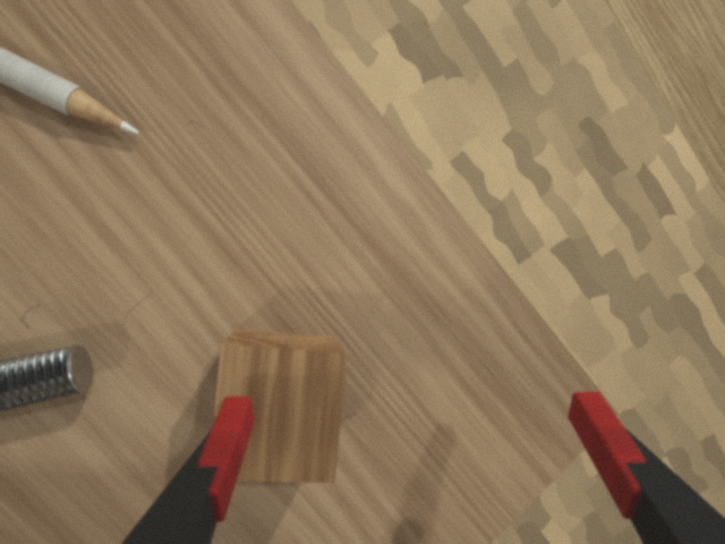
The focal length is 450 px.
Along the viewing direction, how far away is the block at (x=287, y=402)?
0.134 metres
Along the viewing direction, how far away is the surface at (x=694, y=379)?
0.199 metres
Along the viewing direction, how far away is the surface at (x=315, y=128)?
0.170 metres
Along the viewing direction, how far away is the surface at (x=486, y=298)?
0.182 metres
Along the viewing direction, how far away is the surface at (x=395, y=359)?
0.176 metres
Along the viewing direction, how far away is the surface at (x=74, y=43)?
0.157 metres
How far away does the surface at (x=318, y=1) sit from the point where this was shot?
0.172 metres
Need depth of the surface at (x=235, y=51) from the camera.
0.165 metres
